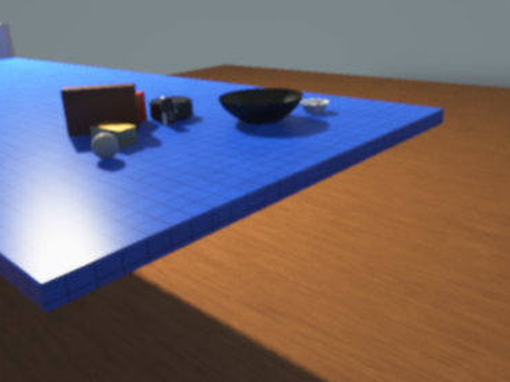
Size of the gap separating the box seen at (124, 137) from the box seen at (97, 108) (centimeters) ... 3.0
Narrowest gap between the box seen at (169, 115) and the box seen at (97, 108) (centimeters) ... 4.3
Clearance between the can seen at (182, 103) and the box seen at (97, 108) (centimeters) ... 4.6
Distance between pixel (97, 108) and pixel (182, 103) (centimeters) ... 16.2
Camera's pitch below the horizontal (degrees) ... 22
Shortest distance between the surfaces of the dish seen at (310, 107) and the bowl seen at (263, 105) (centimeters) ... 2.0
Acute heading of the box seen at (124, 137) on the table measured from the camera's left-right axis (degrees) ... 35
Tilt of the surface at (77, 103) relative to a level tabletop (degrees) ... 90
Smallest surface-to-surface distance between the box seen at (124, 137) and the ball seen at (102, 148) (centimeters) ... 3.2
